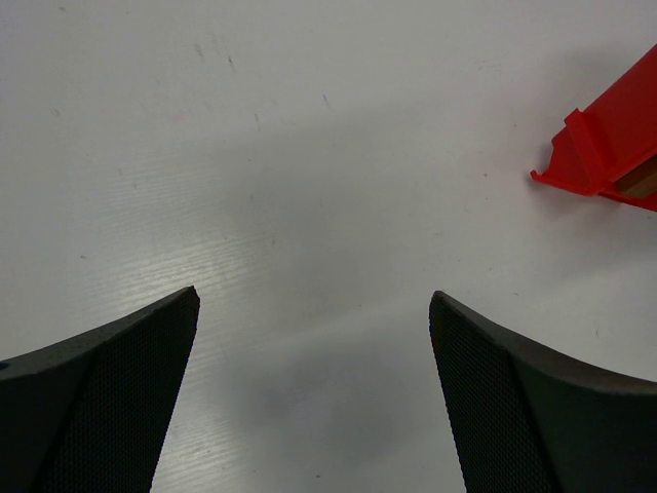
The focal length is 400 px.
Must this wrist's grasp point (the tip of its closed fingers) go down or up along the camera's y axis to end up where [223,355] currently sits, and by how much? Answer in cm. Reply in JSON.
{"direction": "down", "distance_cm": 6.3}

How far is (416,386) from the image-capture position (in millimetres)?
328

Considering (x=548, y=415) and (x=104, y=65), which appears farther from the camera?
(x=104, y=65)

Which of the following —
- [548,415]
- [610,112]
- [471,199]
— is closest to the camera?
[548,415]

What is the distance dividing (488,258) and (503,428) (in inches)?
11.65

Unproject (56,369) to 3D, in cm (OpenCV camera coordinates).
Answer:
(-5.2, 2.3, 7.6)

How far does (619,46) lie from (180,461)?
0.581 m

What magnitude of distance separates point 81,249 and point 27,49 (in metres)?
0.166

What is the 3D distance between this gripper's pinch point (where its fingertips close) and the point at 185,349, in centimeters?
4.8

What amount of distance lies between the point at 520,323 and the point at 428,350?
0.302ft

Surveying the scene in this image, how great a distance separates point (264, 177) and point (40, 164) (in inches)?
6.62

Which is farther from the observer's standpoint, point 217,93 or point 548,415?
point 217,93

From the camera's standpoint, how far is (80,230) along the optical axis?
0.298 meters

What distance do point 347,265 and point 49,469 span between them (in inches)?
10.60

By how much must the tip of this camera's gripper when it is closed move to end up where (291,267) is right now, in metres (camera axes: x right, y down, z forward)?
(-0.023, -0.003, 0.174)

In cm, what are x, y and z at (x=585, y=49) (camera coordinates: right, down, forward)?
(27.4, -21.1, 42.1)

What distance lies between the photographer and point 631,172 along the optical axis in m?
0.327

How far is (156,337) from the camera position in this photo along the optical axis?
11.6cm

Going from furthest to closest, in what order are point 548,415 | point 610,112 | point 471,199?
1. point 471,199
2. point 610,112
3. point 548,415

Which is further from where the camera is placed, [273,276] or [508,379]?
[273,276]

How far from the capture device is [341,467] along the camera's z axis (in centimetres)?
30.6

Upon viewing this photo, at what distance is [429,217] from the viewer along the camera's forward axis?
1.162 feet

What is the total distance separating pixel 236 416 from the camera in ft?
0.977

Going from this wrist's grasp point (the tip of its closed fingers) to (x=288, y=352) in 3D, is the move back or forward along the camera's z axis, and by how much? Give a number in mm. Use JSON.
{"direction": "forward", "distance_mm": 163}

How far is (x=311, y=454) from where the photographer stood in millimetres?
303

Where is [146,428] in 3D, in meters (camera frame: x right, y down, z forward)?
(-0.050, 0.049, 0.109)

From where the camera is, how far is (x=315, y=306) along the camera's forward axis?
32.2 cm
